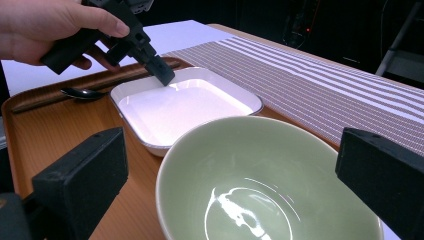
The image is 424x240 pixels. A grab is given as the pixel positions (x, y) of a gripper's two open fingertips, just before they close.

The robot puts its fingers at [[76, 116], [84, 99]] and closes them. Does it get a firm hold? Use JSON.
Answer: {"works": false, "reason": "finger_hits_object"}

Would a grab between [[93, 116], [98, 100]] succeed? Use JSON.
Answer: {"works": false, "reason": "misses"}

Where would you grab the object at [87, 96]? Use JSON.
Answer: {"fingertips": [[69, 110], [93, 86]]}

